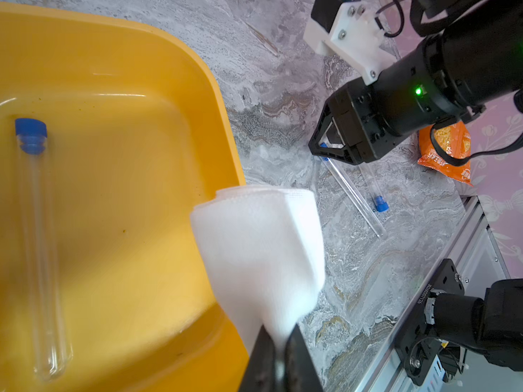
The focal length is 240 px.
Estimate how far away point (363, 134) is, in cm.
20.3
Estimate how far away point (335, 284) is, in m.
0.294
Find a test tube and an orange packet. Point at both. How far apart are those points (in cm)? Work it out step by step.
Test tube: at (51, 351), depth ≈ 15.5 cm
Orange packet: at (452, 136), depth ≈ 41.9 cm
Difference in the image plane ≈ 49.1 cm
Depth difference = 41.9 − 15.5 = 26.4 cm
Distance = √(difference in the image plane² + depth difference²) = √(49.1² + 26.4²) = 55.7 cm
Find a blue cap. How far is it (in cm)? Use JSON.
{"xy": [30, 127], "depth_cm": 16.2}
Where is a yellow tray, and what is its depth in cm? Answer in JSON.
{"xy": [120, 89], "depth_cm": 20.0}
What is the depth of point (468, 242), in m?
0.489
